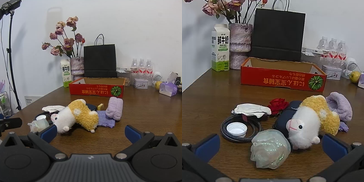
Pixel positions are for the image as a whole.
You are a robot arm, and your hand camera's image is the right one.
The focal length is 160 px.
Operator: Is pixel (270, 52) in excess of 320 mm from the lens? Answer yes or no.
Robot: Yes.
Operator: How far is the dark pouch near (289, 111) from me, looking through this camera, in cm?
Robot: From the lens, the dark pouch near (289, 111) is about 37.3 cm away.
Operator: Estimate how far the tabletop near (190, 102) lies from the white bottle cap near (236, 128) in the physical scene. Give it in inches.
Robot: The estimated distance from the tabletop near (190, 102) to the white bottle cap near (236, 128) is 8.2 in.
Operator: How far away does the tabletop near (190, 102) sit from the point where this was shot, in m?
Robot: From where the picture was taken, the tabletop near (190, 102) is about 0.426 m away.
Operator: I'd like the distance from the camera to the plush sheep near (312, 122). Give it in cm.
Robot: The plush sheep near (312, 122) has a depth from the camera of 27.5 cm.
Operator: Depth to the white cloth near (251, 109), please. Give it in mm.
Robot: The depth of the white cloth near (251, 109) is 338 mm.
